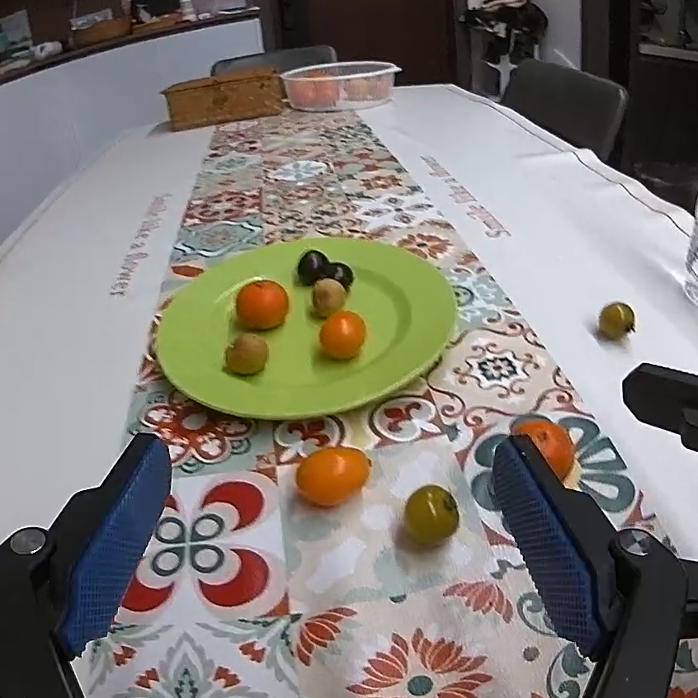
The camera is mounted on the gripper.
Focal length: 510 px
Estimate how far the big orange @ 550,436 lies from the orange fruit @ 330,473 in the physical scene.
4.3 in.
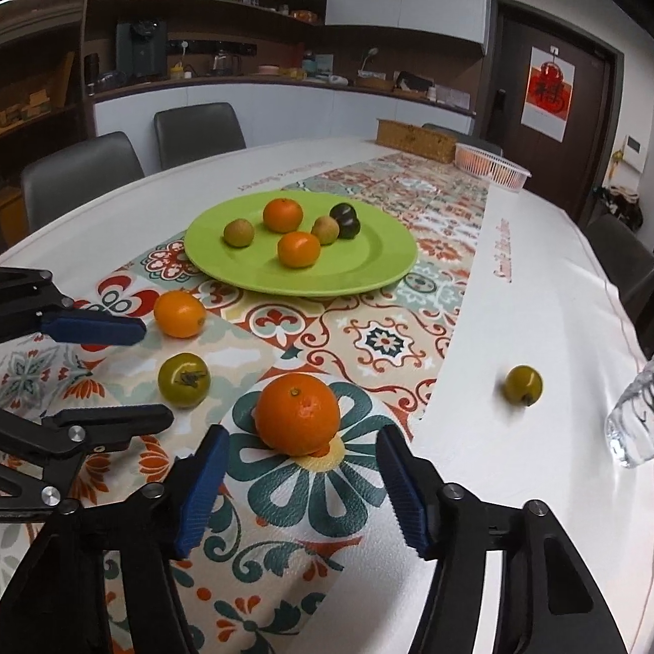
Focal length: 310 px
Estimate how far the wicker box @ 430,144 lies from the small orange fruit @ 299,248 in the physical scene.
33.6 in.
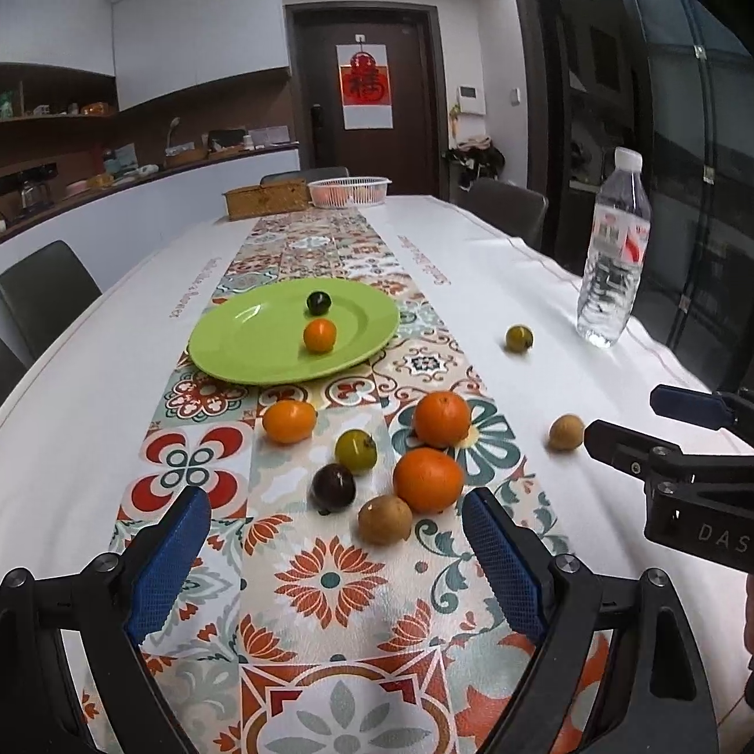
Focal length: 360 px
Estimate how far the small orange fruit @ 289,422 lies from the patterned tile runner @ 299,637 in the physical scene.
5.4 in.
